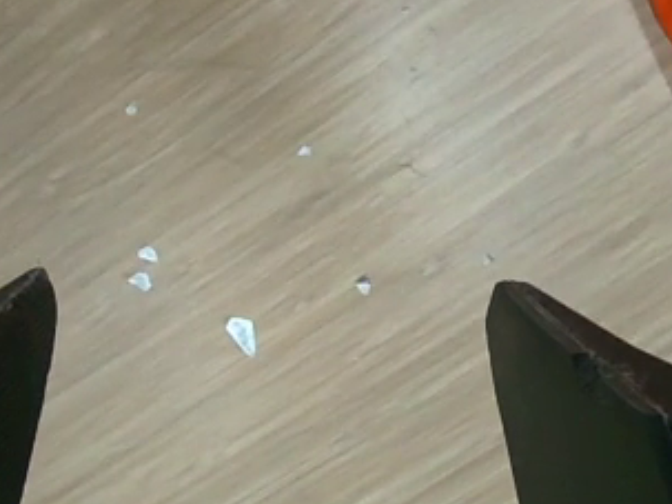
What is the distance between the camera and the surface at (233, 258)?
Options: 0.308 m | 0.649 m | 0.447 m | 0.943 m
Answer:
0.308 m
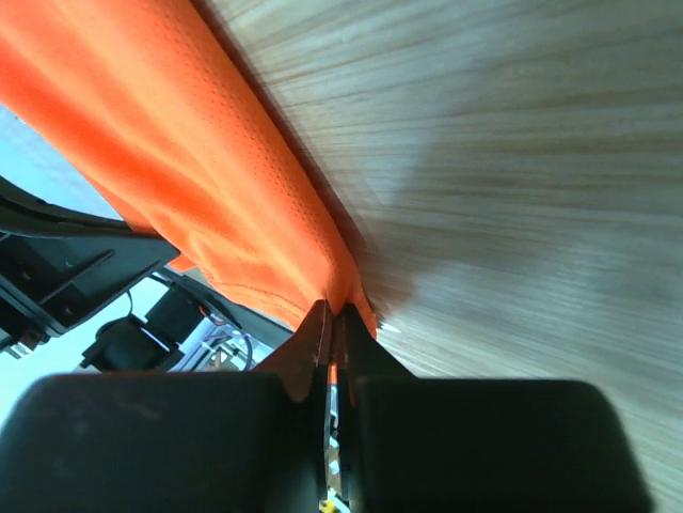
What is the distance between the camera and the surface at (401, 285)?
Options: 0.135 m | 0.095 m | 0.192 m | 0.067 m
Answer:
0.135 m
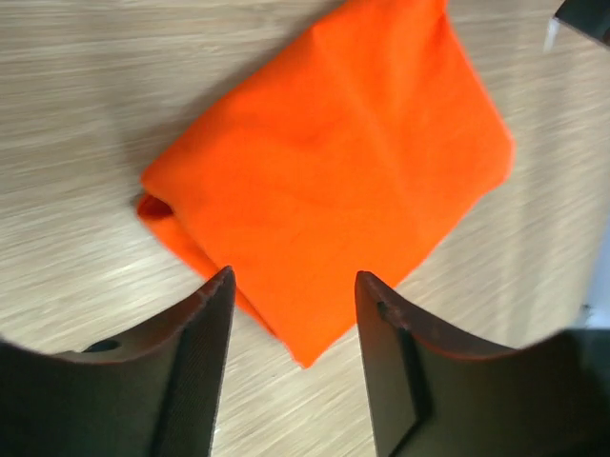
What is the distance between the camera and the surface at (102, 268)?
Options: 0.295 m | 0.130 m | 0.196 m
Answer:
0.196 m
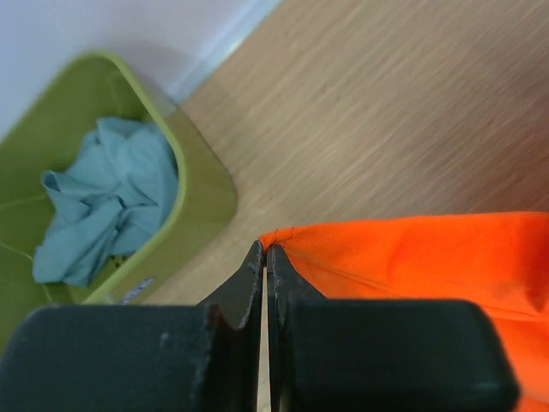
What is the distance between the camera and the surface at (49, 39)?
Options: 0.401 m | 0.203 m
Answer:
0.401 m
